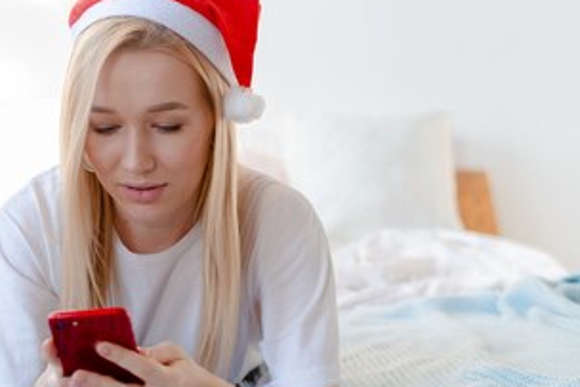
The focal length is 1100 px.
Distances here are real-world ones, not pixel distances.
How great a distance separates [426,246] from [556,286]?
467 millimetres

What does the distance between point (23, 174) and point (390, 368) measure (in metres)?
1.43

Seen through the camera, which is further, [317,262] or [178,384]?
[317,262]

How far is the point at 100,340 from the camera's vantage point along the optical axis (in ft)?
3.18

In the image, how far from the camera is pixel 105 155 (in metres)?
1.26

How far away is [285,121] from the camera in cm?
325

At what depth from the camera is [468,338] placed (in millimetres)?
1783

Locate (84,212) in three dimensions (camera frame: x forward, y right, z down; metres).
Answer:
(1.32, -0.24, 0.02)

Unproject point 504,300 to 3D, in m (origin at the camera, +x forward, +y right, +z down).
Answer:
(2.12, 0.41, 0.20)

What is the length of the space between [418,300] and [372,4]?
1.58 meters

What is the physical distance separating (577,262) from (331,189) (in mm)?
1118

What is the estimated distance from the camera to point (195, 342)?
139 cm

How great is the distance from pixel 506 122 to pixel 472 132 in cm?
12

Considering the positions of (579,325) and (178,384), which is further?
(579,325)

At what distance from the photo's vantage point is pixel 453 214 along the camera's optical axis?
3162 mm

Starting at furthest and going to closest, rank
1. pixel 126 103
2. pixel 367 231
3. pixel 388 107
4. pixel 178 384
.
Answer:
1. pixel 388 107
2. pixel 367 231
3. pixel 126 103
4. pixel 178 384

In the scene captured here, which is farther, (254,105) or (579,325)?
(579,325)

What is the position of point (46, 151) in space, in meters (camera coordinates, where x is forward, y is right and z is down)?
(2.76, -0.61, -0.11)

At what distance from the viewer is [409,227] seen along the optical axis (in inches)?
119

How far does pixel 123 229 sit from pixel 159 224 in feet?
0.18

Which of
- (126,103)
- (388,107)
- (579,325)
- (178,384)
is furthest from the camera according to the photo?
(388,107)

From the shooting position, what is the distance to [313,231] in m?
1.36

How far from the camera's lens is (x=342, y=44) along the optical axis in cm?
351
